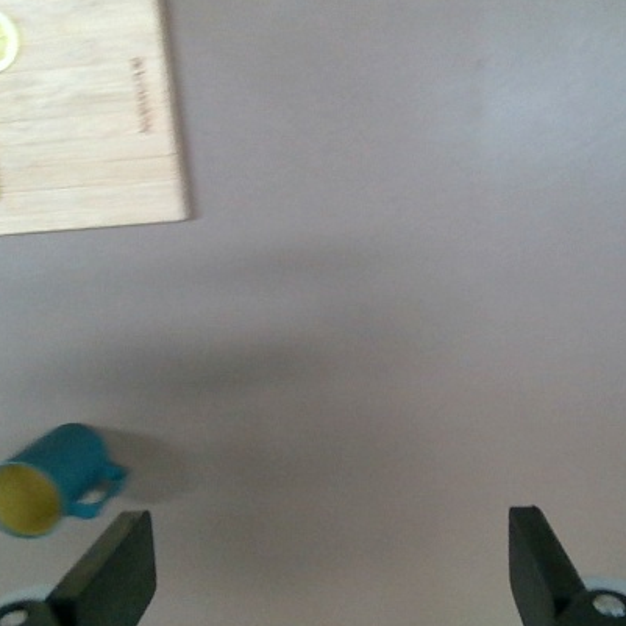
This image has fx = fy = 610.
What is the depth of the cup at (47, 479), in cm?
60.2
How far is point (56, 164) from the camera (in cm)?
59.2
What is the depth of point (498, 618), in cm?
66.5
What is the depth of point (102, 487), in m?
0.640
